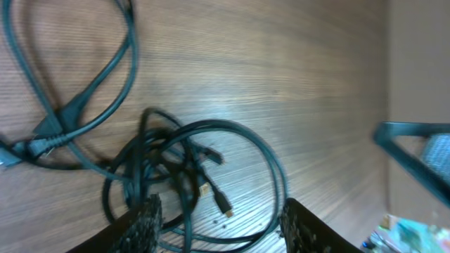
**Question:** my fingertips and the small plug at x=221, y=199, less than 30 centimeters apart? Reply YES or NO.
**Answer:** YES.

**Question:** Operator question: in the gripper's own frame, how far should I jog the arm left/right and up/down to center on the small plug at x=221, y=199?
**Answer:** Left 0.4 centimeters, then down 12.1 centimeters.

